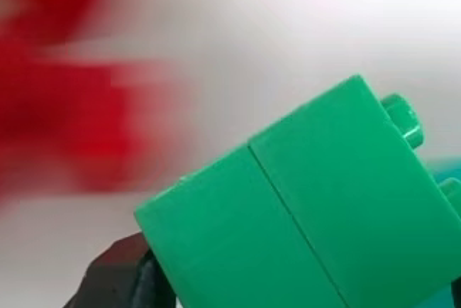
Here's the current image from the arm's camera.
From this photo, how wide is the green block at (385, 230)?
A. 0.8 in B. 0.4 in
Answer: A
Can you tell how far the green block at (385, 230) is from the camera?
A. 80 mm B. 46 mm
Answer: A
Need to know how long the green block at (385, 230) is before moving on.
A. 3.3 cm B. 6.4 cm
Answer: A
